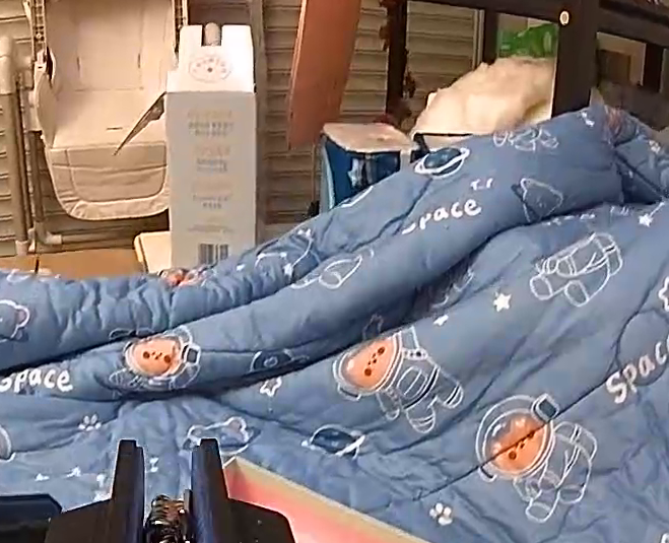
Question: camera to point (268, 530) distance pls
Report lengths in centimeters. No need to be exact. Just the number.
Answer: 9

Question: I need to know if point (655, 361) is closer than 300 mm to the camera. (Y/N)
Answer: N.

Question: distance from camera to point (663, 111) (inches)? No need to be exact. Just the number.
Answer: 44

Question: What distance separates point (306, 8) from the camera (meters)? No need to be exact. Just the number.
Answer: 0.85

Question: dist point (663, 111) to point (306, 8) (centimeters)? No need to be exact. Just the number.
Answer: 75

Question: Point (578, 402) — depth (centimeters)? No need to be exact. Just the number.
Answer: 46

